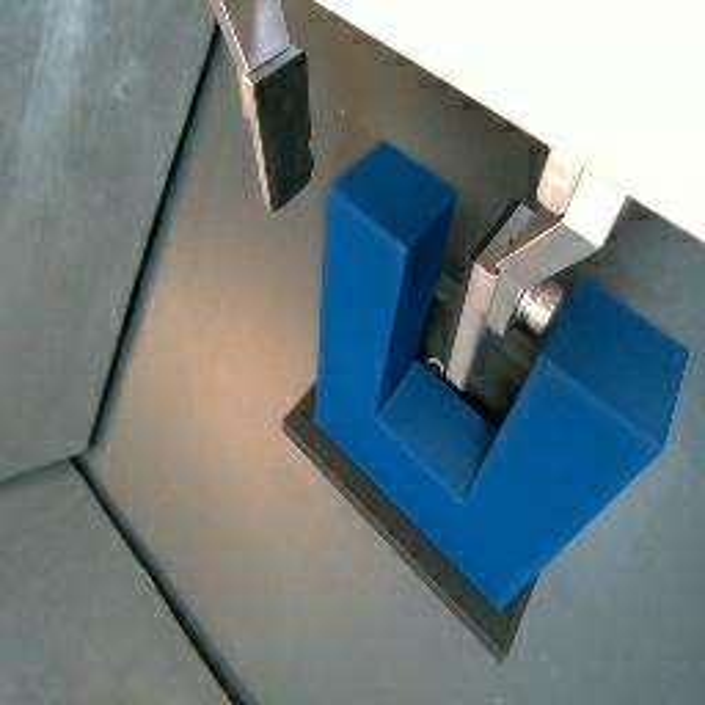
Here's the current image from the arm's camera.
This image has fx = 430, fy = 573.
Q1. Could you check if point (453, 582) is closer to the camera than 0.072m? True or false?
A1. false

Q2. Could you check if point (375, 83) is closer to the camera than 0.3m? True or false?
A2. true

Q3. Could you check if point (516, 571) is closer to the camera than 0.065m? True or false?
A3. false

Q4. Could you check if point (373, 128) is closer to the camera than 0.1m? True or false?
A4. false

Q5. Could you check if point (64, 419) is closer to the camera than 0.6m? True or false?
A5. true

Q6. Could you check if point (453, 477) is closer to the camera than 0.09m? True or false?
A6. false

